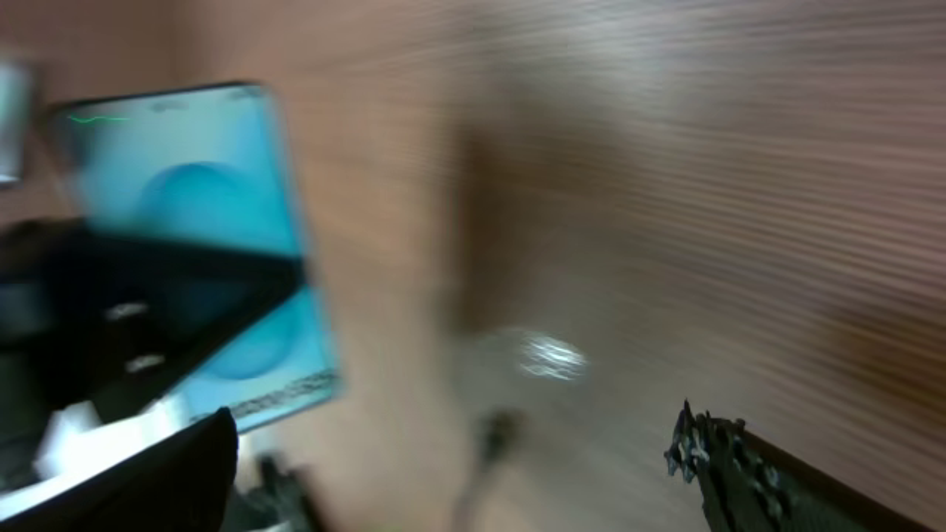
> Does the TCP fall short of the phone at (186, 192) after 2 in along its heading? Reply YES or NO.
YES
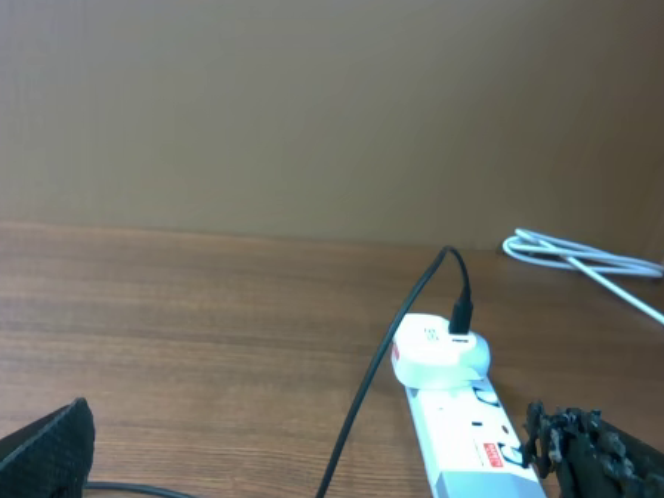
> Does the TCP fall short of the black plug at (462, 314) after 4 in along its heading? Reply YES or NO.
YES
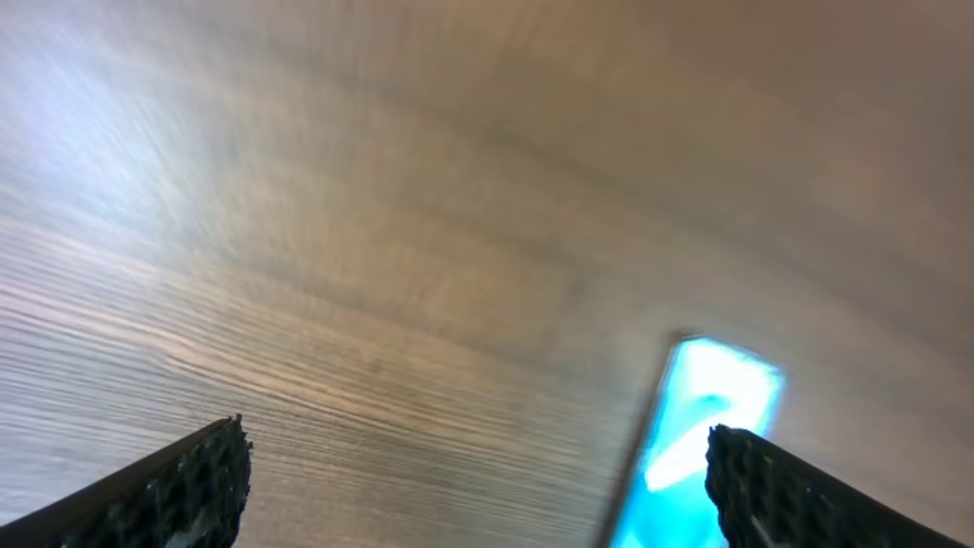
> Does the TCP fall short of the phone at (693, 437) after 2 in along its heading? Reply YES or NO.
YES
